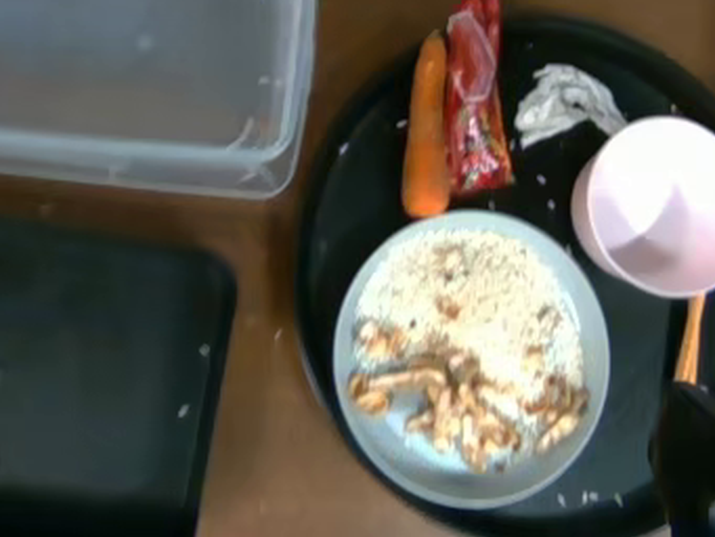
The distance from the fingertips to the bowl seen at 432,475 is 14.8 in.
